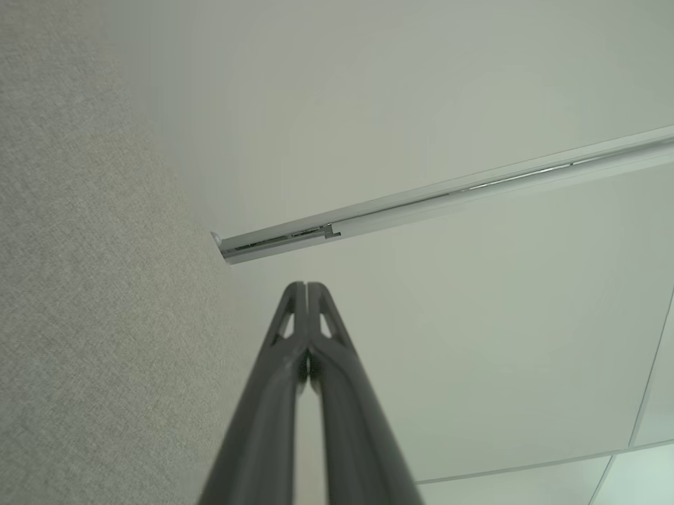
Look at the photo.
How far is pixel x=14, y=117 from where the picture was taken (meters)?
0.173 m
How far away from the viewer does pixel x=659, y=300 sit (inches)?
34.9 in
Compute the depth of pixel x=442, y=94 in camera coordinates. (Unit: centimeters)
65.0 cm
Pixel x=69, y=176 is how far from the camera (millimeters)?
201 mm
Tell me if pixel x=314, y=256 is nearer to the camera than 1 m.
yes
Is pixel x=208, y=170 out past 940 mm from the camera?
no
